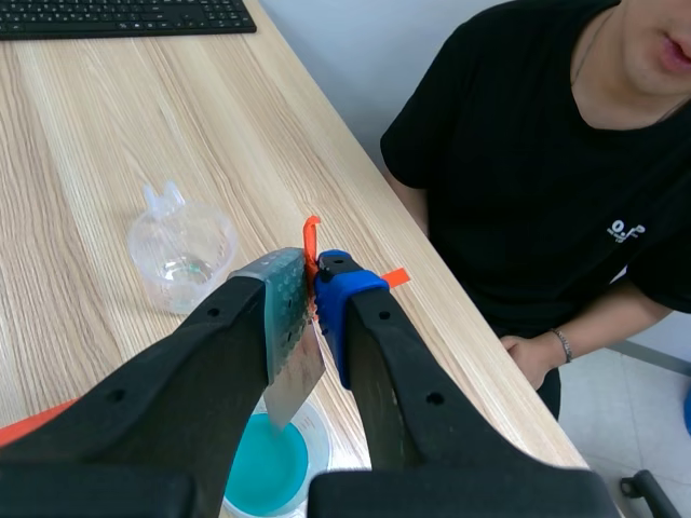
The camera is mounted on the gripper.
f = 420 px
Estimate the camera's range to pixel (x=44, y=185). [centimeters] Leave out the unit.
46.5
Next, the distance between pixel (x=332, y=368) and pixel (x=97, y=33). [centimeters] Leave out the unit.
58.0
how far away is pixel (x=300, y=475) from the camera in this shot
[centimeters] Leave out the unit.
37.1
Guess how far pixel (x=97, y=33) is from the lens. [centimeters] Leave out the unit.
60.2
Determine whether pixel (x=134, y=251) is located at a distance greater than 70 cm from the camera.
Nope.
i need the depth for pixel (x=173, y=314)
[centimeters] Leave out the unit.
43.4
